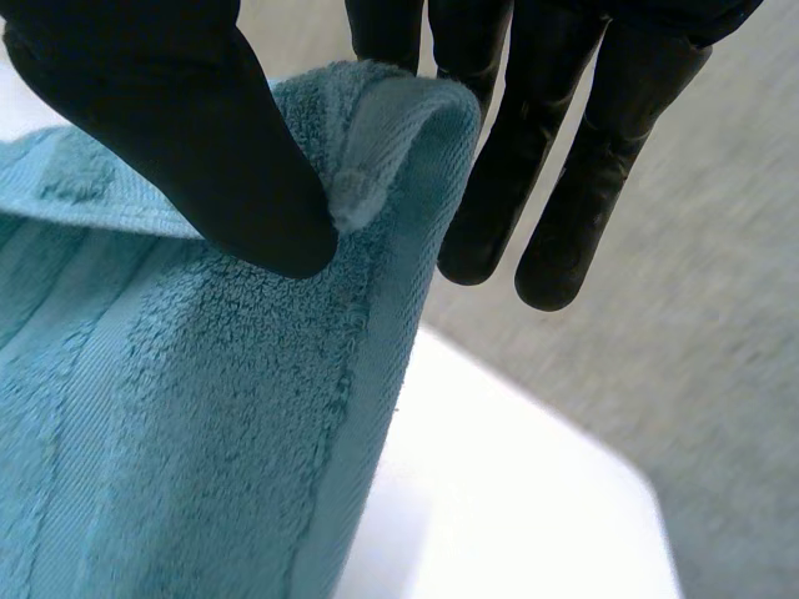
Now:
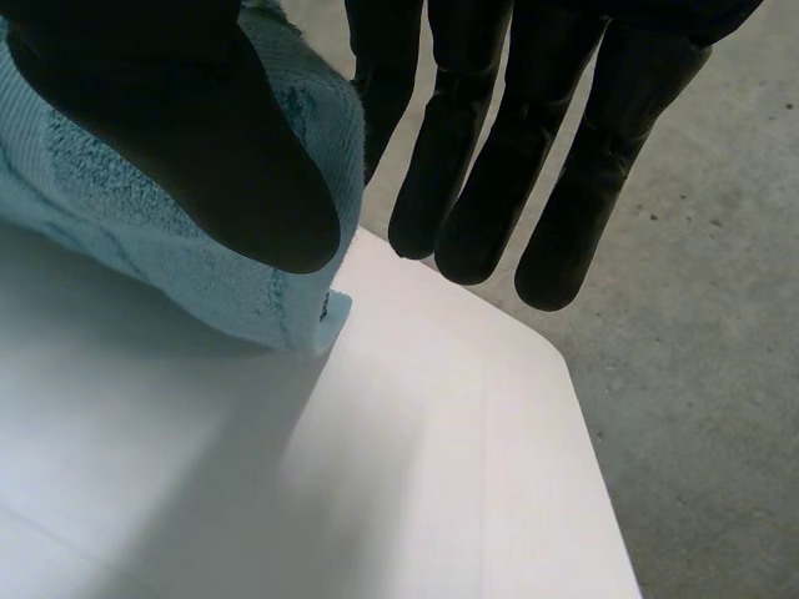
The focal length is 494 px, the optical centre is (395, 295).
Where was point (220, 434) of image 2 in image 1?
out of view
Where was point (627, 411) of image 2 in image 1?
[714, 575]
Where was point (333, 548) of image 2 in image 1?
out of view
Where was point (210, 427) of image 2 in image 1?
out of view
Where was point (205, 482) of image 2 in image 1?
out of view
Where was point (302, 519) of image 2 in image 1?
out of view
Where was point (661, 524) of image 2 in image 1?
out of view
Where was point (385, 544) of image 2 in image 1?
out of view
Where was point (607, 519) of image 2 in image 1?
out of view
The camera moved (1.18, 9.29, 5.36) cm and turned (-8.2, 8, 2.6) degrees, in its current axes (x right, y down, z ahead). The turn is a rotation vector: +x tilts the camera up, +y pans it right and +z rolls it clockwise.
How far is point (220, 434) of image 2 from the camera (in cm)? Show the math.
Same point in image 1: out of view, so can't triangulate
Depth ≈ 25.9 cm
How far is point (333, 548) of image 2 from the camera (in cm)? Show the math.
Same point in image 1: out of view, so can't triangulate
Depth ≈ 23.6 cm
